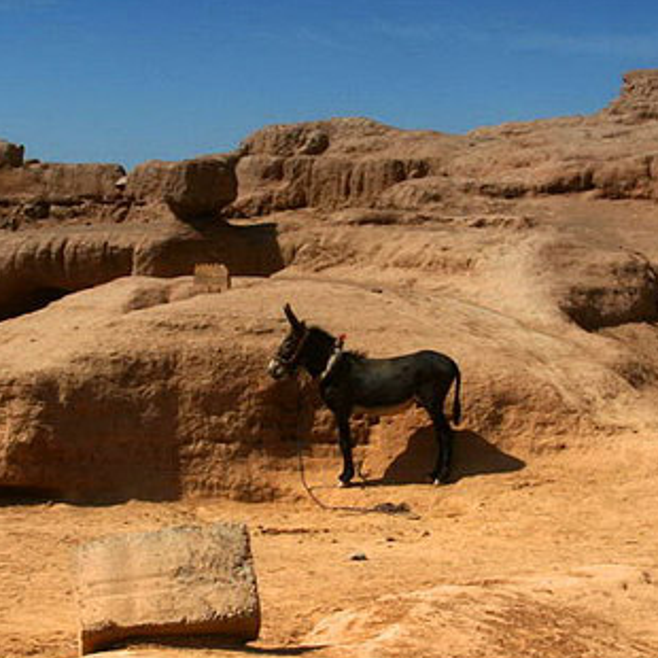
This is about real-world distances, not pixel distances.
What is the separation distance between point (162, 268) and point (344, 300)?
611 cm

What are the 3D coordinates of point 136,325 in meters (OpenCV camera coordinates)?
(-1.69, -0.04, 11.87)

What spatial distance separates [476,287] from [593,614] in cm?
818

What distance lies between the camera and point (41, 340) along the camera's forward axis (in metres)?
12.0

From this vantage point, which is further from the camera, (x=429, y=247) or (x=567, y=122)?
(x=567, y=122)

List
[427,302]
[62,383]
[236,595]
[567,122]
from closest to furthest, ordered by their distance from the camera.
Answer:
[236,595]
[62,383]
[427,302]
[567,122]

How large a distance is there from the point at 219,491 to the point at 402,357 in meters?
1.88

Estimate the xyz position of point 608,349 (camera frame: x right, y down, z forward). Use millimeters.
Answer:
(2597, 187, 12197)

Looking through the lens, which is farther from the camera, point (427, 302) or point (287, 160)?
point (287, 160)

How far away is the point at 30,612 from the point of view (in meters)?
6.97

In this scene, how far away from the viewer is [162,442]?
11.3 m

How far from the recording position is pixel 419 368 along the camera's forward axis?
11.0 meters

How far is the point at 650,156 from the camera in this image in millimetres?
16736

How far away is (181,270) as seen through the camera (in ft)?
60.4

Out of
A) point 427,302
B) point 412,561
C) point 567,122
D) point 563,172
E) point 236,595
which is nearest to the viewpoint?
point 236,595

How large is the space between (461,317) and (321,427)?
196 centimetres

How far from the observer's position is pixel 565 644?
569 centimetres

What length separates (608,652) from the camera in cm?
570

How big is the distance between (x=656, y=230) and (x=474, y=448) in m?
5.34

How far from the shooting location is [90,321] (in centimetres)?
1233

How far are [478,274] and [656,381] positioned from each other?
2825 mm

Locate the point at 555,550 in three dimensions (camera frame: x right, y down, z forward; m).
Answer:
(1.51, 1.48, 8.86)

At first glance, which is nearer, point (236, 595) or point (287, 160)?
point (236, 595)
